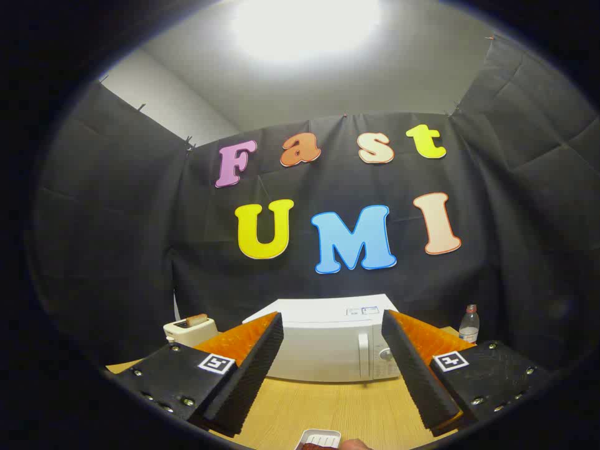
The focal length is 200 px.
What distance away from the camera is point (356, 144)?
941mm

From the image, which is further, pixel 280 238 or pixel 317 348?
pixel 280 238

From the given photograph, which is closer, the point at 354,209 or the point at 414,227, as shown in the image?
the point at 414,227

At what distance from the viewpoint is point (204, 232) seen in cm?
103.4

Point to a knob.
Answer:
(387, 354)

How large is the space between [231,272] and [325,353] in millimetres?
683

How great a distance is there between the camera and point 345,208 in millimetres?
859

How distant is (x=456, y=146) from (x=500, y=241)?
1.998ft

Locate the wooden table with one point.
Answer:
(335,406)

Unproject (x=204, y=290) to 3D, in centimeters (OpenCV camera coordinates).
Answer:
(-51.4, 38.1, 94.2)

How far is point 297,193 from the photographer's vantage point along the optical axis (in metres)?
0.960

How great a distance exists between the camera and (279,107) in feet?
7.331

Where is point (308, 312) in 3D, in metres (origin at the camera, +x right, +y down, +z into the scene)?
(0.015, 0.269, 0.503)

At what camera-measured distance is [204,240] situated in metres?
1.018

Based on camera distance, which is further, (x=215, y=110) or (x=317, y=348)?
(x=215, y=110)

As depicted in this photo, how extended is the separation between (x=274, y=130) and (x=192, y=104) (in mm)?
1638

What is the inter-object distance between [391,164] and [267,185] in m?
0.621

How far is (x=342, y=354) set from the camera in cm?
36.8

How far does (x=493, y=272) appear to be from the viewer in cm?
50.6
